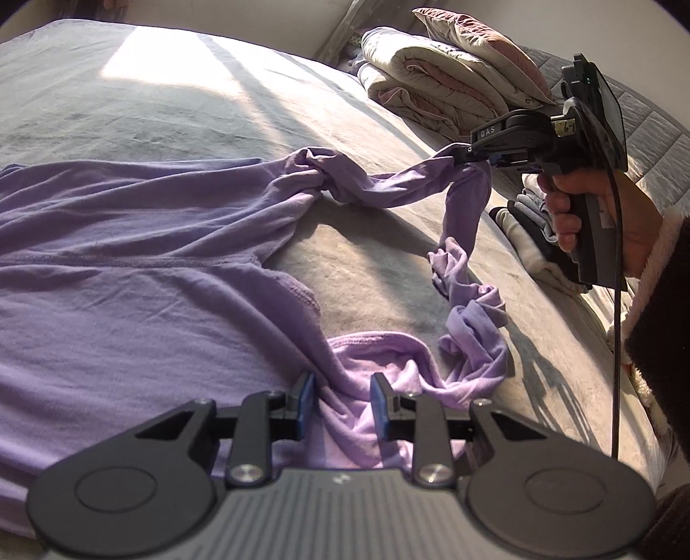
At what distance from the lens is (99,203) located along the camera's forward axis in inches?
6.19

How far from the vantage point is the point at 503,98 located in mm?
879

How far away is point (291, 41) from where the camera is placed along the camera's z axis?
1.712m

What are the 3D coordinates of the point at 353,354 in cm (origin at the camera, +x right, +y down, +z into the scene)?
(0.7, 2.9, 18.3)

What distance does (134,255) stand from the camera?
0.157 metres

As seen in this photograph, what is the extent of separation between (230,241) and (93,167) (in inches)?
5.29

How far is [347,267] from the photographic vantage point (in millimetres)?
243

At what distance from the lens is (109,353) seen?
0.119m

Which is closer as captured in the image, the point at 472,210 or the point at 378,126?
the point at 472,210

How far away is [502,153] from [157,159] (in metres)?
0.307

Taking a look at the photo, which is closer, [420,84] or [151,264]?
[151,264]

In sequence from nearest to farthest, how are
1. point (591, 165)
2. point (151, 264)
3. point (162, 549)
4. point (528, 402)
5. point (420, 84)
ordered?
1. point (162, 549)
2. point (151, 264)
3. point (591, 165)
4. point (528, 402)
5. point (420, 84)

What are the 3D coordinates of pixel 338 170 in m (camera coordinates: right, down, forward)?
(-0.002, -0.124, 0.283)

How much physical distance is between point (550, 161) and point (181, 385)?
298 millimetres

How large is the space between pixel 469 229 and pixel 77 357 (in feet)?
1.106

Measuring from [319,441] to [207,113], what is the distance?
1.286 feet

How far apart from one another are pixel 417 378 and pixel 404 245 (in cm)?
16.0

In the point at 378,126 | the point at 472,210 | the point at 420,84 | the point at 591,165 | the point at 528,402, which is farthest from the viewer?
the point at 420,84

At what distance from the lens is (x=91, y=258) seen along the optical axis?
0.455 ft

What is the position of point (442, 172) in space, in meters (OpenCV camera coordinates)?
(0.103, -0.132, 0.295)

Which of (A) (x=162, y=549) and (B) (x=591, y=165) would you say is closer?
(A) (x=162, y=549)

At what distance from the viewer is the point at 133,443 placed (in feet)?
0.198

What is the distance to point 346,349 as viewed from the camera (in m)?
0.182
